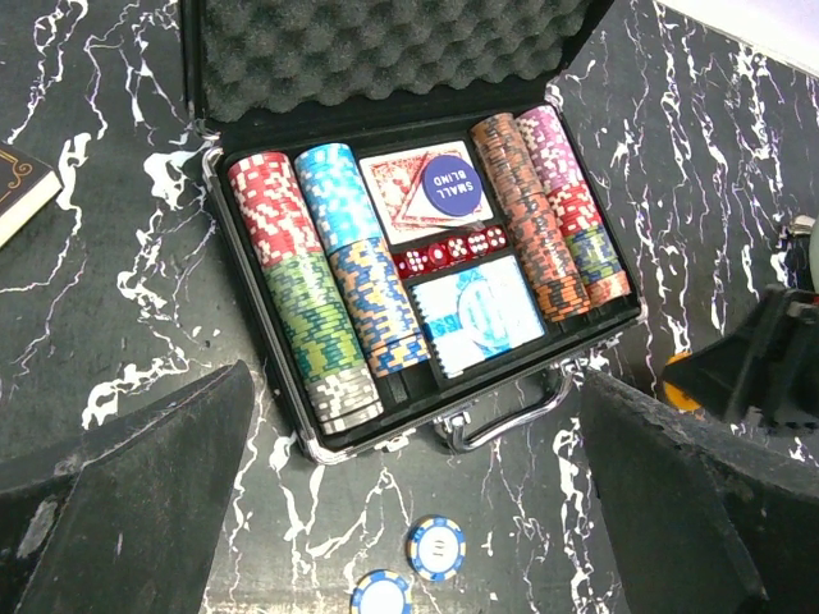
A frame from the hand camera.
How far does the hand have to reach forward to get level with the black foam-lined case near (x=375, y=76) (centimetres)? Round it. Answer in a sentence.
Moving straight along its axis, the tool tip reaches the level of the black foam-lined case near (x=375, y=76) after 28 centimetres.
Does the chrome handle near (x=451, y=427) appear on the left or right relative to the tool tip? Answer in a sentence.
Horizontally, the chrome handle near (x=451, y=427) is offset from the gripper to the right.
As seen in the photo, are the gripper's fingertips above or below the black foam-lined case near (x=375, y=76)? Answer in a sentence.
In the photo, the gripper's fingertips are below the black foam-lined case near (x=375, y=76).
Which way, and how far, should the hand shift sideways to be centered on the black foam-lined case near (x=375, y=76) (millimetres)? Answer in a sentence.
For the fingers to line up with the black foam-lined case near (x=375, y=76), the hand should shift 28 millimetres left.
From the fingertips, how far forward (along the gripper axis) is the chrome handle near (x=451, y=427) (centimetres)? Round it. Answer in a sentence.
Only counting the approach direction, the chrome handle near (x=451, y=427) is forward of the fingertip plane by 9 centimetres.
